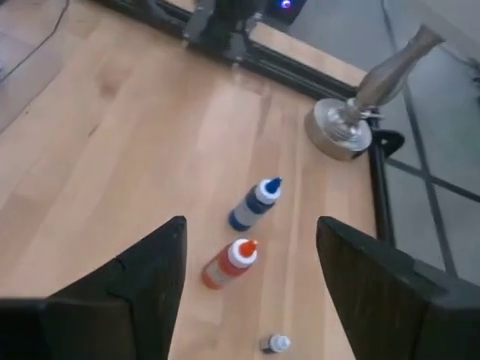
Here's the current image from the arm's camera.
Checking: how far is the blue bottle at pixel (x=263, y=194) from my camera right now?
about 38.7 cm
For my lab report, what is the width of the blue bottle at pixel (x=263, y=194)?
about 3.2 cm
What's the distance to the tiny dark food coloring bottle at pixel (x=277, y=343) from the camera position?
about 35.6 cm
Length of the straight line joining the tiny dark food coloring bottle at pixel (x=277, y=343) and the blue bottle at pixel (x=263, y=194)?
about 16.6 cm
